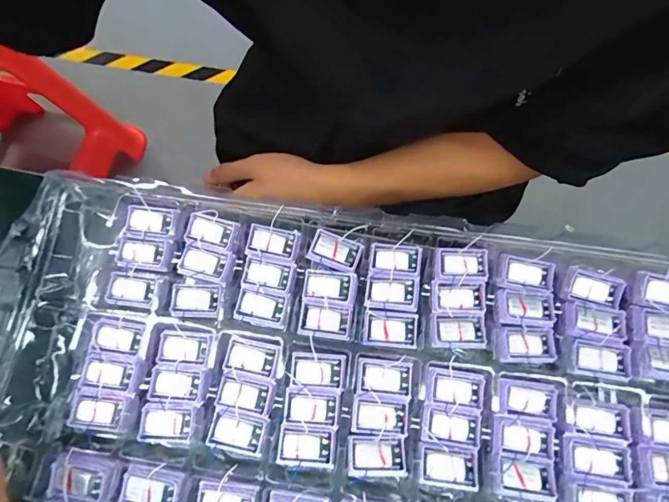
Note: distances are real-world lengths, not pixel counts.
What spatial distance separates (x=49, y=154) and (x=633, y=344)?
153.2cm

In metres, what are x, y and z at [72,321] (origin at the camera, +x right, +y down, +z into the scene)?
(-0.177, 0.048, 0.274)

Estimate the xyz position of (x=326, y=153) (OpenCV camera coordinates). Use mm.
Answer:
(-8, -96, 400)

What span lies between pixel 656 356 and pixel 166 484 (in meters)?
0.30

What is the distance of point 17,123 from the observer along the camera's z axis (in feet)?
3.78

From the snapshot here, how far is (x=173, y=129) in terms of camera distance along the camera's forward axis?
1.19 m

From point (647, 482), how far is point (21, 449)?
0.37 m

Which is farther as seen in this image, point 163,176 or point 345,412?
point 163,176

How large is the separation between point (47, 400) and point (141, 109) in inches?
40.86

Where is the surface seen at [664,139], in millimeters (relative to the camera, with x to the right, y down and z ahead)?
(222, -75, 273)

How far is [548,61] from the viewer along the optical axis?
0.24m

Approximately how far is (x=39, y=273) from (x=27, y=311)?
2.6cm

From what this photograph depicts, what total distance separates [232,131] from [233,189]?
9.7 centimetres

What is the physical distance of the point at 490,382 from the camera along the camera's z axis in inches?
9.63

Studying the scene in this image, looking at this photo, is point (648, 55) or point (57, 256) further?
point (57, 256)

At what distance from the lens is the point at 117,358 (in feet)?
0.83

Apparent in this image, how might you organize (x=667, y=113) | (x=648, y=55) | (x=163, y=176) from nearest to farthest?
(x=648, y=55), (x=667, y=113), (x=163, y=176)

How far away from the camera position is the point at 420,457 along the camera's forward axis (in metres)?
0.23

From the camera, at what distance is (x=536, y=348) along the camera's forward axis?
0.25 metres

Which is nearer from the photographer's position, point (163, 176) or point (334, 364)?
point (334, 364)

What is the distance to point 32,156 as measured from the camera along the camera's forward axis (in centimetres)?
122.9

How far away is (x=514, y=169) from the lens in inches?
14.73

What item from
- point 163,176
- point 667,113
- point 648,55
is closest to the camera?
point 648,55
